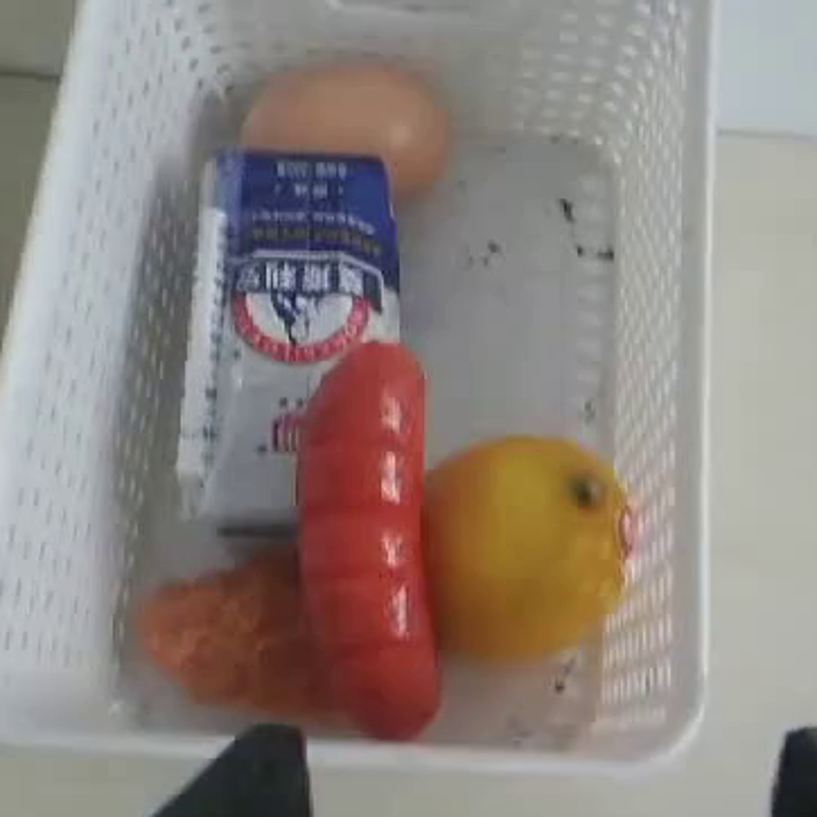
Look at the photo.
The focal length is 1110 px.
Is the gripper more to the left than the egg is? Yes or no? No
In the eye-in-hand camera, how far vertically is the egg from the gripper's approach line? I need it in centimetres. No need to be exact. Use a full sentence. On the wrist cam picture, the egg is away from where the fingers aim, vertically, by 6 centimeters up.
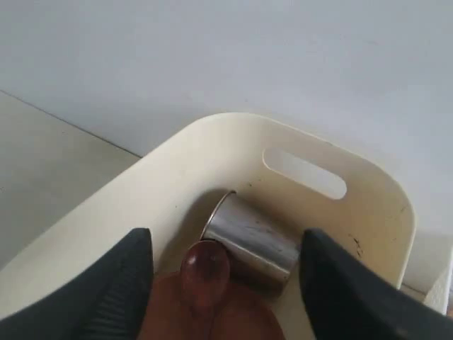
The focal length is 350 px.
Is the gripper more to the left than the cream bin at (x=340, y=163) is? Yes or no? Yes
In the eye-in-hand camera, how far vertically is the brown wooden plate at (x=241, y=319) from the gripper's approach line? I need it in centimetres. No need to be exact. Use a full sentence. On the wrist cam picture, the brown wooden plate at (x=241, y=319) is away from where the fingers aim, vertically, by 15 centimeters down.
